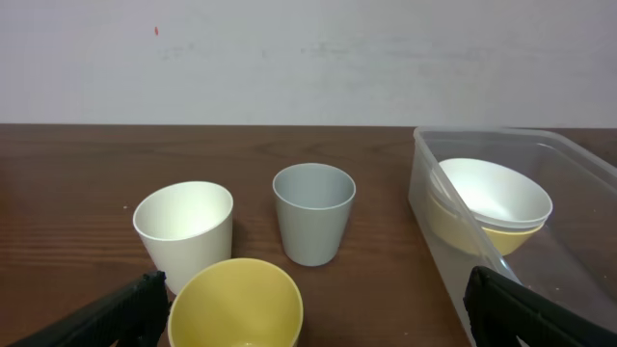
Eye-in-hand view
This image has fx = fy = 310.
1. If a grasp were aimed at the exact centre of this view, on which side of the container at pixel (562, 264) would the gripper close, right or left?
left
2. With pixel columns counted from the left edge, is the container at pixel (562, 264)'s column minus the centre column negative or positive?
positive
